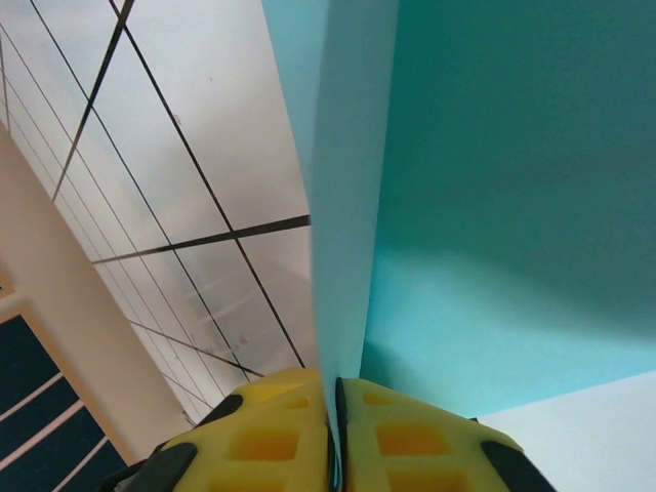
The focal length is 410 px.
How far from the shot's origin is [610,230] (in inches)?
2.92

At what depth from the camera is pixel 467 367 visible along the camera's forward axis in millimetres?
119

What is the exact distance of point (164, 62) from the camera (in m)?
0.158

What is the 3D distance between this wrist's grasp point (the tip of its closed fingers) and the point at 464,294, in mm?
43

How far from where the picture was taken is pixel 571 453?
0.108m

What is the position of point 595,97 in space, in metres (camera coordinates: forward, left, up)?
(0.066, -0.044, 0.025)

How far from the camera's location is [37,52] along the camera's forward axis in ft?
0.890

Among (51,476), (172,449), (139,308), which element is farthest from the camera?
(51,476)

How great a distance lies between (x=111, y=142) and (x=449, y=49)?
0.789 feet

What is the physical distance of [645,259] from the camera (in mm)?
72

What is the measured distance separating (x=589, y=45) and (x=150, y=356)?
69.6 centimetres

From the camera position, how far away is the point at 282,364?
232mm

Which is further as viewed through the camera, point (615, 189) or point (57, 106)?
point (57, 106)

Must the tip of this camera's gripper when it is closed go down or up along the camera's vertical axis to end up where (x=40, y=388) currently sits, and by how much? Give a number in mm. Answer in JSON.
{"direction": "down", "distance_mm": 170}

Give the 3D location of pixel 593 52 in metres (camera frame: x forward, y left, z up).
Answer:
(0.063, -0.042, 0.031)

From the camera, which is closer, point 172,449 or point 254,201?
point 172,449

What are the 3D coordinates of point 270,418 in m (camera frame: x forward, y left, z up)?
(0.071, 0.010, -0.030)

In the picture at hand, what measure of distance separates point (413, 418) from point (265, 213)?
0.353 feet

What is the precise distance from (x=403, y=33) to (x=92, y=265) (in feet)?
2.180

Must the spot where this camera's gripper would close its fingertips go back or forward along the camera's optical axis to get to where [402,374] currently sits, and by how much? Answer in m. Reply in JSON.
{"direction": "forward", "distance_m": 0.048}

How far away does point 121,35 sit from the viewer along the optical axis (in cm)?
17.3

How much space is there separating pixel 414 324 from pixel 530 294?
0.132ft

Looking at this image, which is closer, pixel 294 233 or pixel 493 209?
pixel 493 209

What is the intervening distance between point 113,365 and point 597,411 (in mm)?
694

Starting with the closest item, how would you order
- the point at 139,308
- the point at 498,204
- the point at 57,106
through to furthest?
the point at 498,204 → the point at 57,106 → the point at 139,308

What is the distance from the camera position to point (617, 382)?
88 millimetres

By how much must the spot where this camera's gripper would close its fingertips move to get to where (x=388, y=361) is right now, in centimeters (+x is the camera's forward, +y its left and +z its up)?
(4.9, -2.0, -0.5)
